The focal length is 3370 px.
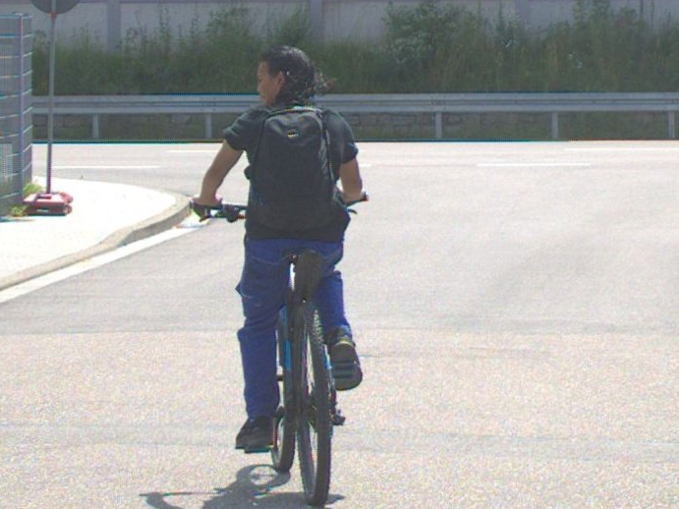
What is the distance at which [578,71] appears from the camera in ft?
195

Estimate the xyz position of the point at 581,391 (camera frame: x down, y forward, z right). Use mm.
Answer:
(669, 16605, 1192)

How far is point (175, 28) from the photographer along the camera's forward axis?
61503 mm

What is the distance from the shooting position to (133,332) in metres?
20.9

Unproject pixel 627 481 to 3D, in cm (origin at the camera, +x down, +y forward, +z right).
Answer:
(87, 1296, 111)

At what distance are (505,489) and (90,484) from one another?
1.55 metres

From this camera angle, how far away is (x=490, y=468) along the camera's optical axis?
13.3 m

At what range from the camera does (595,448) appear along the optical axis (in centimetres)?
1421

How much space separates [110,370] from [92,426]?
3.05 metres

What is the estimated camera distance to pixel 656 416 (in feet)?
51.1

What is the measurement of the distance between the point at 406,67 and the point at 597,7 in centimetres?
367

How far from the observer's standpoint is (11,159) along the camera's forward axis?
32678mm

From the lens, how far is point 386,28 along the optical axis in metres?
61.0

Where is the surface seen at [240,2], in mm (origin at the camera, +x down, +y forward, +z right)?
(-4570, 61401, -1813)

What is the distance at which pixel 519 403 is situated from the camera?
16.1m

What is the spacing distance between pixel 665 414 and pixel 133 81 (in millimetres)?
45115
